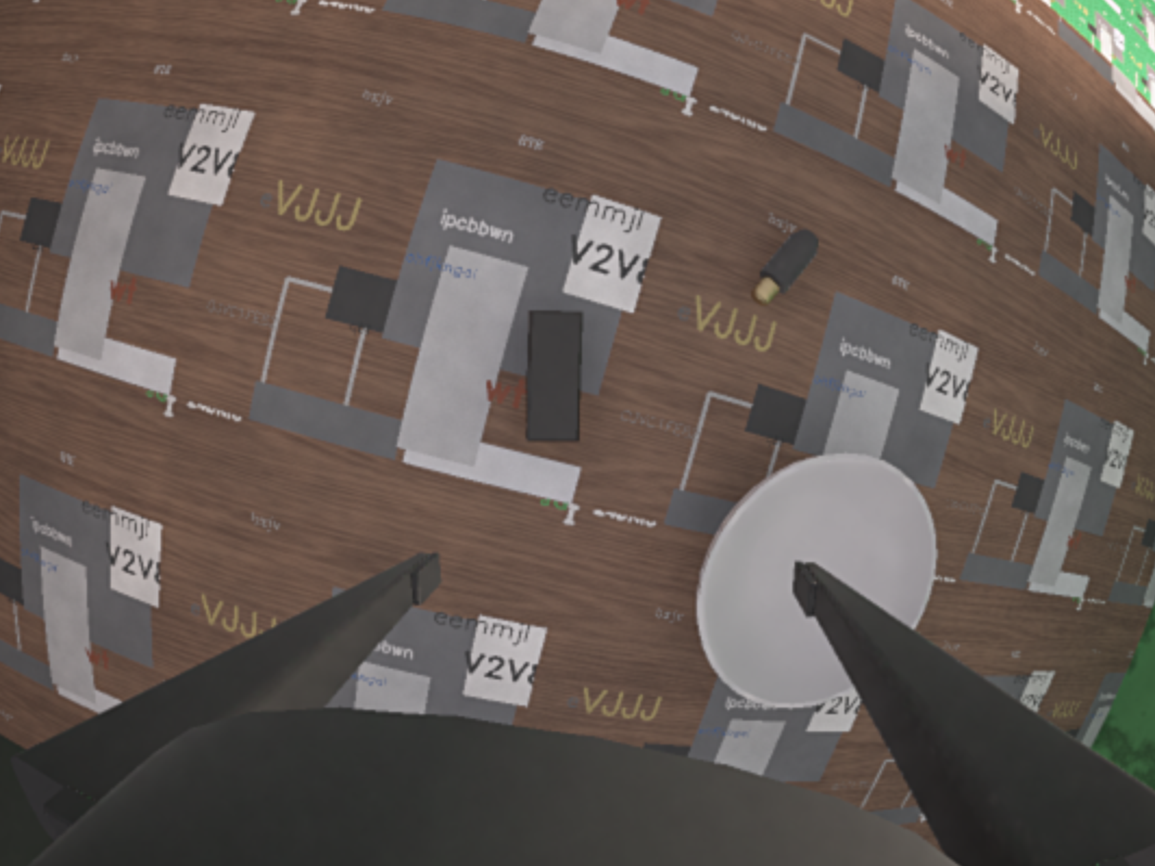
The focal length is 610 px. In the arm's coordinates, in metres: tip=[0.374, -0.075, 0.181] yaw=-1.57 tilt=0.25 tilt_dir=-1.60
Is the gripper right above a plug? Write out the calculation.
Plug: pixel (784, 265)
Where the gripper would land: (557, 463)
Gap right in the picture ~ 0.119 m
Gap up in the picture ~ 0.106 m
Picture right, in the arm's axes = (cos(yaw), sin(yaw)) = (cos(-1.57), sin(-1.57)) = (0.001, -1.000)
Picture up, in the arm's axes = (-sin(yaw), cos(yaw)) = (1.000, 0.001)
Move = gap right * picture right + gap up * picture up = 0.119 * (0.001, -1.000) + 0.106 * (1.000, 0.001) = (0.106, -0.119) m
New position = tip + move = (0.374, -0.075) + (0.106, -0.119) = (0.480, -0.194) m
Length of the move = sqrt(0.106**2 + (-0.119)**2) = 0.159 m
Lined up (within 0.02 m)? 0.159 >= 0.02, so no
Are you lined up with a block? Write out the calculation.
Block: pixel (554, 376)
Where the gripper would land: (557, 463)
Gap right in the picture ~ -0.003 m
Gap up in the picture ~ 0.046 m
Picture right, in the arm's axes = (cos(yaw), sin(yaw)) = (cos(-1.57), sin(-1.57)) = (0.001, -1.000)
Picture up, in the arm's axes = (-sin(yaw), cos(yaw)) = (1.000, 0.001)
Move = gap right * picture right + gap up * picture up = -0.003 * (0.001, -1.000) + 0.046 * (1.000, 0.001) = (0.046, 0.003) m
New position = tip + move = (0.374, -0.075) + (0.046, 0.003) = (0.420, -0.072) m
Length of the move = sqrt(0.046**2 + 0.003**2) = 0.046 m
Lined up (within 0.02 m)? 0.046 >= 0.02, so no
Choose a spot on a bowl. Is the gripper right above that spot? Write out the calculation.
Bowl: pixel (832, 530)
Where the gripper would land: (557, 463)
Gap right in the picture ~ 0.165 m
Gap up in the picture ~ -0.048 m
Picture right, in the arm's axes = (cos(yaw), sin(yaw)) = (cos(-1.57), sin(-1.57)) = (0.001, -1.000)
Picture up, in the arm's axes = (-sin(yaw), cos(yaw)) = (1.000, 0.001)
Move = gap right * picture right + gap up * picture up = 0.165 * (0.001, -1.000) + (-0.048) * (1.000, 0.001) = (-0.048, -0.165) m
New position = tip + move = (0.374, -0.075) + (-0.048, -0.165) = (0.326, -0.240) m
Length of the move = sqrt((-0.048)**2 + (-0.165)**2) = 0.172 m
Lined up (within 0.02 m)? 0.172 >= 0.02, so no
